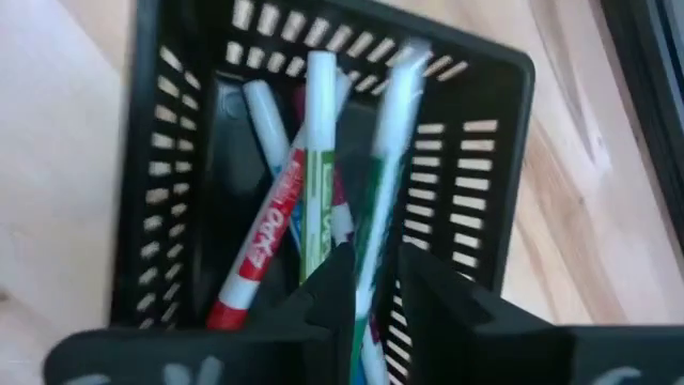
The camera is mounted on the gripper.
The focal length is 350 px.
Measured only along the gripper's pointing direction, how far away from the fingertips is the green marker at (390,139)? Tell me briefly.
Around 2.0cm forward.
sideways + vertical offset from gripper axis to the green marker at (390,139)
Tell me briefly.
Jog 0.5cm right and 3.2cm up.
